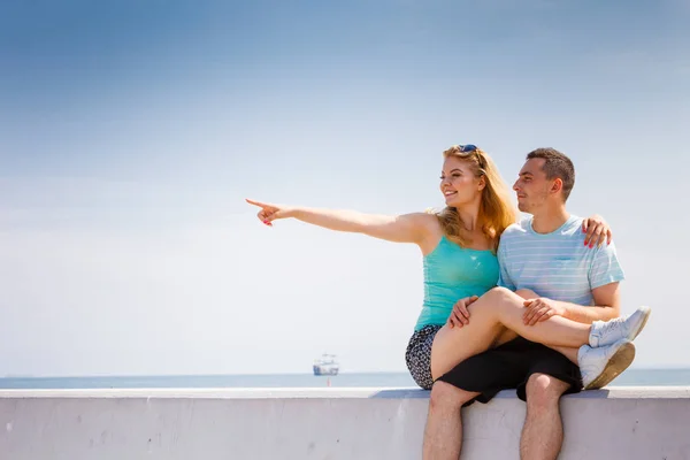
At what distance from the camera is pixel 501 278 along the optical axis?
360 centimetres

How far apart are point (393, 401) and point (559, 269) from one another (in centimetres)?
90

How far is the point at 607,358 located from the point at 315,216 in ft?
4.63

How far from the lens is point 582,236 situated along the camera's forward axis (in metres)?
3.39

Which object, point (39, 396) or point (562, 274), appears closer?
point (562, 274)

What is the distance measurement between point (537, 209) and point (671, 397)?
3.32ft

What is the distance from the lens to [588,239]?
333 centimetres

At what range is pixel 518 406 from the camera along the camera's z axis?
121 inches

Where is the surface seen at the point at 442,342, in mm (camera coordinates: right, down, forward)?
(396, 456, 3213)

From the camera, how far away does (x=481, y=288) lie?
362 cm

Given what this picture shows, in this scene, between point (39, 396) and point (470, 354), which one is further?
point (39, 396)

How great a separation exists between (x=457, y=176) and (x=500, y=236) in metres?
0.35

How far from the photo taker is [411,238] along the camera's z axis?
3.73 meters

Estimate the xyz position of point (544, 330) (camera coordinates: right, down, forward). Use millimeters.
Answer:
(765, 386, 3027)

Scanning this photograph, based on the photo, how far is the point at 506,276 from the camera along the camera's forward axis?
3557 mm

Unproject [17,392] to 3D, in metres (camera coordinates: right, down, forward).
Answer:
(-1.71, 0.85, 4.14)

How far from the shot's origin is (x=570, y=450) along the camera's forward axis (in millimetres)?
2984

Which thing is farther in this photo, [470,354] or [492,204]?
[492,204]

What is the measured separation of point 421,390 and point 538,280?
69 cm

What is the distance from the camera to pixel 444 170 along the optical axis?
382cm

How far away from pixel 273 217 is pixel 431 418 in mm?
1173
